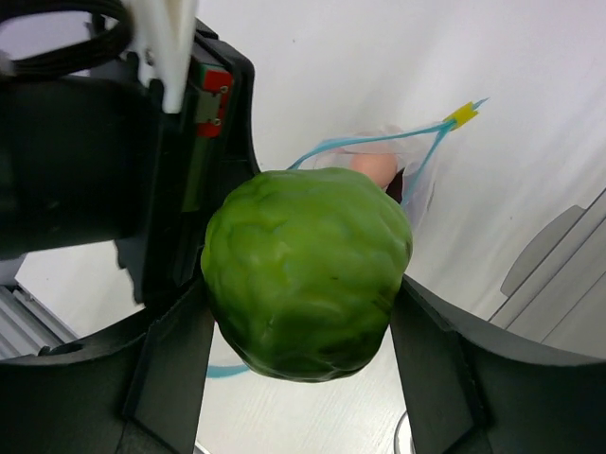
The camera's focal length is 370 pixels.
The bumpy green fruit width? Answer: Just about 63 millimeters.
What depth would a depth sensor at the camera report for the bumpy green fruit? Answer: Depth: 103 millimeters.
